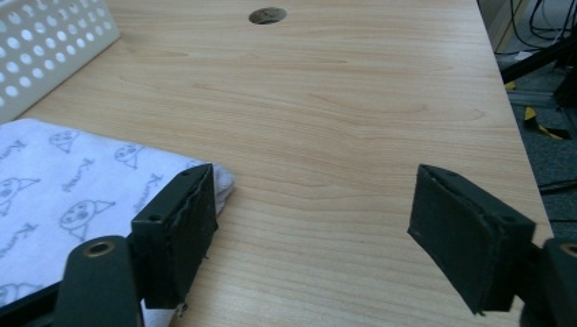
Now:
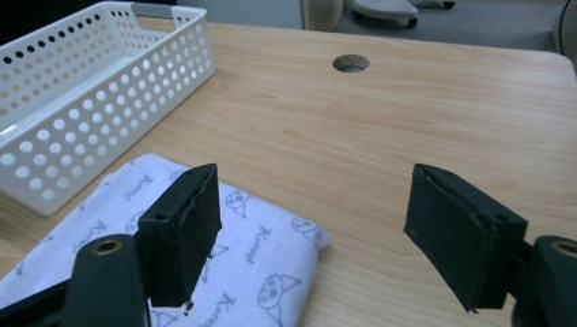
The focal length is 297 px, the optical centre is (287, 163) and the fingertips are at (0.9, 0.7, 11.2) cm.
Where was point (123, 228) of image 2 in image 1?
out of view
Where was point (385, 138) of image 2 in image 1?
[300, 80]
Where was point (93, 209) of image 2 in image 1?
out of view
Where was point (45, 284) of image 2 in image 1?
out of view
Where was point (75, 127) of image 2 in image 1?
out of view
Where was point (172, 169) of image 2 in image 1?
[53, 132]
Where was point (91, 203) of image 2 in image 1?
out of view
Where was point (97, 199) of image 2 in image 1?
out of view
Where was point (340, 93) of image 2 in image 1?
[255, 44]
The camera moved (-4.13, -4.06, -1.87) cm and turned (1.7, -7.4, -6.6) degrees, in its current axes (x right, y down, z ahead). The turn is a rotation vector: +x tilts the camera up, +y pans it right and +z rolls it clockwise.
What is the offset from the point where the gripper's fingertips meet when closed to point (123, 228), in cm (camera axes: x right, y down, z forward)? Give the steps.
Match in image 1: out of view, so can't triangulate
Estimated depth ≈ 22.0 cm
Right of the camera ≈ -12.3 cm
Down from the camera ≈ 4.9 cm
Offset = (right, down, depth) - fingertips = (-12.3, 4.9, 22.0) - (0.9, 0.7, 11.2) = (-13.2, 4.2, 10.8) cm
If I closed now, would that point be between the fingertips? no
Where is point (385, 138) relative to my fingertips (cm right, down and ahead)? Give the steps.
Match in image 1: (300, 80)
Lens distortion: small
Without the rotation = (300, 80) rotated by (-1.7, 7.4, 6.6) degrees = (348, 92)
Parallax in y = 92 - 138 = -46 px
Pixels from centre = 92 - 163 = -71 px
Depth = (focal length × move down - pixels from centre × move ahead) / parallax = (297 × (-4.06) - (-71) × (-1.87)) / (-46) = (-1205.82 - 132.77) / (-46) = -1338.59 / (-46) = 29.1 cm
Right of the camera = (x - centre x) × depth / focal length = (385 - 287) × 29.1 / 297 = 9.6 cm
Down from the camera = (y - centre y) × depth / focal length = (138 - 163) × 29.1 / 297 = -2.4 cm
Offset = (right, down, depth) - fingertips = (9.6, -2.4, 29.1) - (0.9, 0.7, 11.2) = (8.7, -3.1, 17.9) cm
If I closed now, would that point be between the fingertips? no
